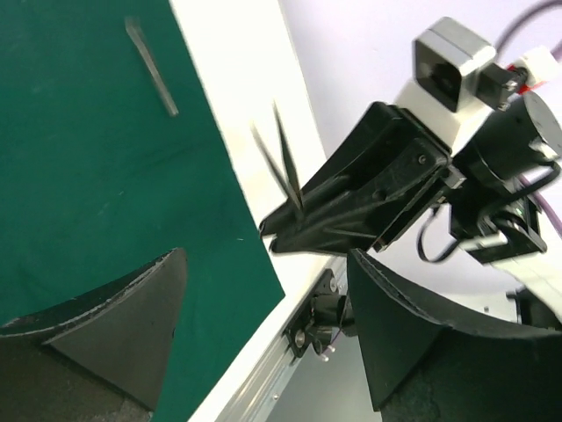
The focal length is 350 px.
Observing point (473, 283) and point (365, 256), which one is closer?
point (365, 256)

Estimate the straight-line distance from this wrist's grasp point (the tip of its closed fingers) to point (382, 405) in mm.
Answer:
72

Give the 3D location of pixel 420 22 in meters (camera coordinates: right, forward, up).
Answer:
(0.267, 0.646, 0.364)

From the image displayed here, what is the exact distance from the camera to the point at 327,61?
30.01 inches

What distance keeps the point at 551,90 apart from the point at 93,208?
2.451 ft

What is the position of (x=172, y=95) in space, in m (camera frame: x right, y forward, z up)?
(-0.138, 0.445, 0.155)

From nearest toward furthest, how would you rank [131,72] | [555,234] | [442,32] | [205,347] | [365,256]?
[365,256] → [442,32] → [555,234] → [131,72] → [205,347]

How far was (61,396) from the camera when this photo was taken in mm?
66

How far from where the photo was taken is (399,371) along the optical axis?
8.6 cm

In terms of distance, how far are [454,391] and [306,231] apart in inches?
7.03

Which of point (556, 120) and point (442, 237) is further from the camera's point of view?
point (442, 237)

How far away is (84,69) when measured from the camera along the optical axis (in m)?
0.355

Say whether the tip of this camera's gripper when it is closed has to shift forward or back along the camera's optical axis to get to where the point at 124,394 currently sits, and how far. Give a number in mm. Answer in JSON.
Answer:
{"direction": "back", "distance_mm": 59}

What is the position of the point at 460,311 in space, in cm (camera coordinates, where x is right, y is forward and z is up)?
(4.3, 8.1, -2.3)

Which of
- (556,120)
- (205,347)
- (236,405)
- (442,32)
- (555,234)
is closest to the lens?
(442,32)

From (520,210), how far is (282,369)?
17.21 inches

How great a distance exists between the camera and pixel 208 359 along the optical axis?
1.473ft

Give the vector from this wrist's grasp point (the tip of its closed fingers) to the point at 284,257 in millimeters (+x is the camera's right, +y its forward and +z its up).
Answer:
(14, 460, -57)

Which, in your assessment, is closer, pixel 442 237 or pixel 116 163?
pixel 116 163

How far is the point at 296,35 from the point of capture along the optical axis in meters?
0.768

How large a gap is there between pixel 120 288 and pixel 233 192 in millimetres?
426

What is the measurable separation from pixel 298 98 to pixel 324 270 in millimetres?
360

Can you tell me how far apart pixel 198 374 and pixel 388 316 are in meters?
0.403

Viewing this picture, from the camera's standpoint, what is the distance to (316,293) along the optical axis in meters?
0.678

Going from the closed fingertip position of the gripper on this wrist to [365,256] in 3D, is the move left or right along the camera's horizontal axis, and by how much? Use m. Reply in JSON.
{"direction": "right", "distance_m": 0.038}

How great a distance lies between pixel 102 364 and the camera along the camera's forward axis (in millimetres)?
79

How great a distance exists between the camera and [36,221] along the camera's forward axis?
30.6 centimetres
